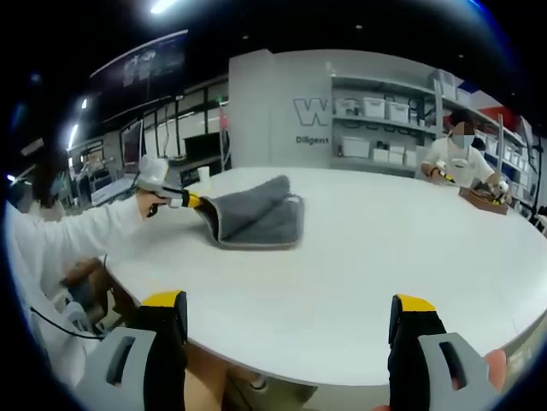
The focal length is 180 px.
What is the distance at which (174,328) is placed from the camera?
0.217 feet

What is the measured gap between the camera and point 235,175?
110.5 centimetres

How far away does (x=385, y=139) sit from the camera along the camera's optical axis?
230.6 cm

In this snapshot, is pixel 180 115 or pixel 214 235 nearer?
pixel 214 235

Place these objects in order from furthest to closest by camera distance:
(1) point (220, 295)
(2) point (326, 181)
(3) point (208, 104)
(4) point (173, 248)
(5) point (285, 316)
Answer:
(3) point (208, 104), (2) point (326, 181), (4) point (173, 248), (1) point (220, 295), (5) point (285, 316)

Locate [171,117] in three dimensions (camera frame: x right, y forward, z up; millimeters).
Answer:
(-2809, 3464, 2432)

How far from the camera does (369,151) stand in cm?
228.3

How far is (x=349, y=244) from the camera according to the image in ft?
1.225

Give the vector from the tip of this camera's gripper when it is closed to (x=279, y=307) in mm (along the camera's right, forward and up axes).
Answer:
(-16, 107, -79)

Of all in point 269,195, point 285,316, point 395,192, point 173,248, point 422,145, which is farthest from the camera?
point 422,145

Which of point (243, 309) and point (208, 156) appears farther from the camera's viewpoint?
point (208, 156)

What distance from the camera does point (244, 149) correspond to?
9.309 feet

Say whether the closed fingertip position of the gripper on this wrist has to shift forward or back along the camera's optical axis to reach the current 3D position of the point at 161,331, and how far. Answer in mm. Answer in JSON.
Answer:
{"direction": "back", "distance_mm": 68}

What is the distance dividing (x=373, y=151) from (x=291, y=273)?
8.044 feet

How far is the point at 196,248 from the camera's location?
373mm

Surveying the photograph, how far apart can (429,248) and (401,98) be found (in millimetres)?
2904

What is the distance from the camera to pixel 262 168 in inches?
50.36

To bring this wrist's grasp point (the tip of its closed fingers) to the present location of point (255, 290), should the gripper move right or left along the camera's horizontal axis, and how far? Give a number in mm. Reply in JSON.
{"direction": "left", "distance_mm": 53}

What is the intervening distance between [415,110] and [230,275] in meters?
3.247

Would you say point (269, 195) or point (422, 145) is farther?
point (422, 145)

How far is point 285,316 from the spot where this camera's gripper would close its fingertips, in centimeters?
12.6

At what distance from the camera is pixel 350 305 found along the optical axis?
0.228 m

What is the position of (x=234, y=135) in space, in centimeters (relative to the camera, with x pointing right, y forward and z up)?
(-79.6, 274.3, 130.2)

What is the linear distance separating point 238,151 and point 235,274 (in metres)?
2.868

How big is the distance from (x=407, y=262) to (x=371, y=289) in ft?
0.400

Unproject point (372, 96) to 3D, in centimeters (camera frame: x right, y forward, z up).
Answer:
(136.9, 207.9, 179.1)

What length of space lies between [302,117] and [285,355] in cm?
293.3
